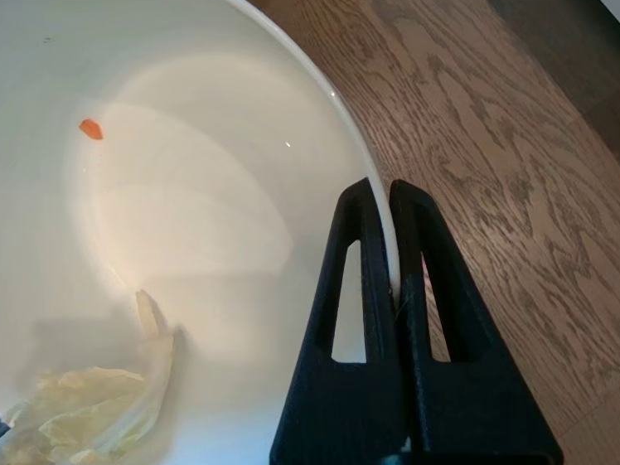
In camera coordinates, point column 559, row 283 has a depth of 655 millimeters.
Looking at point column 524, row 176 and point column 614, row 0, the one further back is point column 524, row 176.
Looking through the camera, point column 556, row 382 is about 641 millimeters away.
